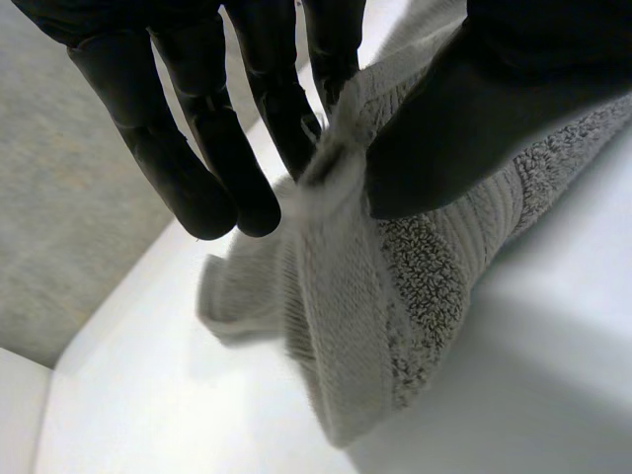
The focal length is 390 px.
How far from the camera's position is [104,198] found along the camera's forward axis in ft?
1.957

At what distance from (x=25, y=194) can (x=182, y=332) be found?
0.374 m

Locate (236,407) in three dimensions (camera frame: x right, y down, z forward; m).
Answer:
(-0.051, 0.106, 0.245)

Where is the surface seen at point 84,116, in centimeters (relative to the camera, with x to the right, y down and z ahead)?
(-34.1, -18.2, 56.3)

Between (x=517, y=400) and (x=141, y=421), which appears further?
(x=141, y=421)

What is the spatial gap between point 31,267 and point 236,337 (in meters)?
0.455

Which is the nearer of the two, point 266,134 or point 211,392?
point 211,392

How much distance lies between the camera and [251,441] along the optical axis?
0.717ft

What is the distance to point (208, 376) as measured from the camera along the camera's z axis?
0.287 metres

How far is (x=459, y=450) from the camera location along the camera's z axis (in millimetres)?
144

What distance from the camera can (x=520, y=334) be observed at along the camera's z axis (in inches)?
6.08

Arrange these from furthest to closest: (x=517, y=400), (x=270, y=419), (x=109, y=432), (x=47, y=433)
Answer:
(x=47, y=433), (x=109, y=432), (x=270, y=419), (x=517, y=400)

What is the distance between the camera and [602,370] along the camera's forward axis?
130 millimetres

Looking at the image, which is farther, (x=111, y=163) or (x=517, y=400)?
(x=111, y=163)

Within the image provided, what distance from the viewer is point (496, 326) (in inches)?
6.36

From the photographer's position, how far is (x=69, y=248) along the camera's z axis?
0.587 m

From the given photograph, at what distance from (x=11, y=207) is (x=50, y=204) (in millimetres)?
47

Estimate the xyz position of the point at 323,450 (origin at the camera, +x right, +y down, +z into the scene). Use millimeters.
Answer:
(3, 100, 183)

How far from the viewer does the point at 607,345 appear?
134mm

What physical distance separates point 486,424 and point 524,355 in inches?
1.19

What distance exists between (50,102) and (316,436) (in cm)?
59.0

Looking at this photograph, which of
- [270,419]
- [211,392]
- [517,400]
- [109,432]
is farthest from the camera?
[109,432]

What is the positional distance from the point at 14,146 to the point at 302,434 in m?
0.576
